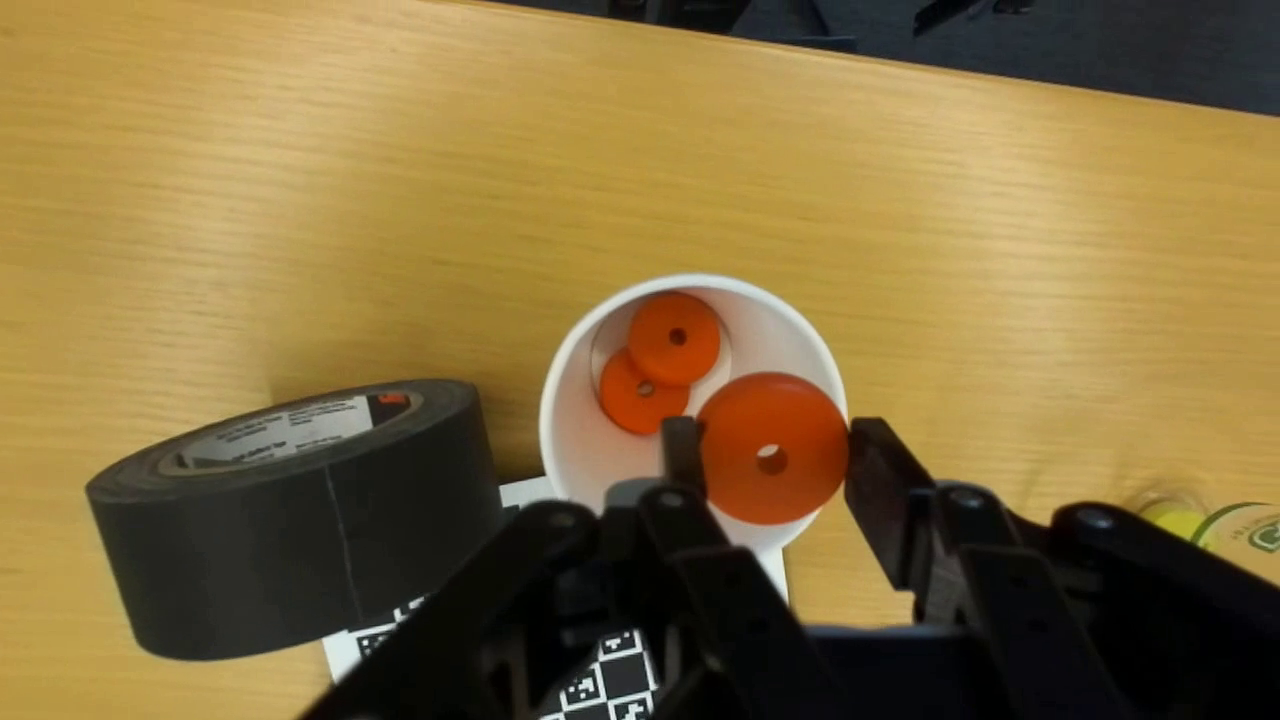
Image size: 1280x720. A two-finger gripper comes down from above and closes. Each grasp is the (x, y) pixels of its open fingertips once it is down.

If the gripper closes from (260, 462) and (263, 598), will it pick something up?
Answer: No

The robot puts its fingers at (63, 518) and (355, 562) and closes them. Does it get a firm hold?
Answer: No

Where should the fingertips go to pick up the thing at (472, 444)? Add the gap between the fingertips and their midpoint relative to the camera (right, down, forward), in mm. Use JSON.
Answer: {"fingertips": [[237, 390], [337, 653]], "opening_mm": 89, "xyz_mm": [-109, 50, 225]}

